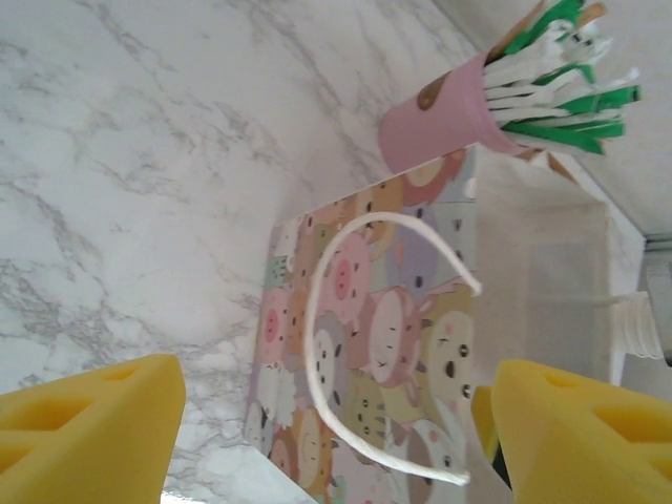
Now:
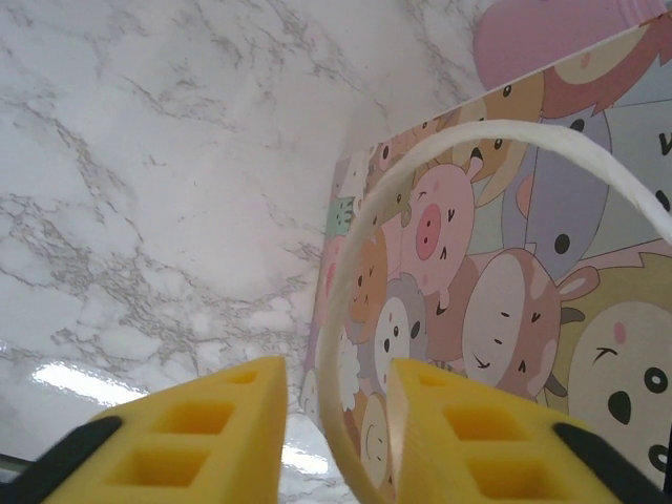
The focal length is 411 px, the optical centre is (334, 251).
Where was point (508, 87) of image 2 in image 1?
[383, 183]
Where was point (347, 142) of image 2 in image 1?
[280, 212]
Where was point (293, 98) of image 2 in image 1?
[236, 177]
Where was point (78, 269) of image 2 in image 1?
[48, 320]
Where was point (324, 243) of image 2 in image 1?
[263, 293]
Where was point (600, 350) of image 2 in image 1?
moved
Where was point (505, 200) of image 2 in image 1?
[384, 255]
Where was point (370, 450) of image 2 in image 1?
[303, 456]
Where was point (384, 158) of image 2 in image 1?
[309, 225]
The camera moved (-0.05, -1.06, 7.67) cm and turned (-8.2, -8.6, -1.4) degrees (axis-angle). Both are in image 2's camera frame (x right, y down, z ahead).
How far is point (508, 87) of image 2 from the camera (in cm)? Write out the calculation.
Same point in image 1: (383, 183)
Lens distortion: small
Corrected for the turn = (383, 183) rotated by (8.2, 8.6, 1.4) degrees = (453, 120)
Shift in x = 453 − 508 = -55 px
Pixels from centre = 453 − 334 = 119 px
Depth = (focal length × move right − pixels from centre × move ahead) ÷ shift = (411 × (-0.05) − 119 × 7.67) ÷ (-55) = (-20.55 − 912.73) ÷ (-55) = -933.28 ÷ (-55) = 17.0 cm
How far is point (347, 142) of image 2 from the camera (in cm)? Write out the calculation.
Same point in image 1: (280, 212)
Lens distortion: small
Corrected for the turn = (280, 212) rotated by (8.2, 8.6, 1.4) degrees = (343, 151)
Shift in y = 151 − 142 = 9 px, too small to triangulate
Depth ≈ 34.5 cm
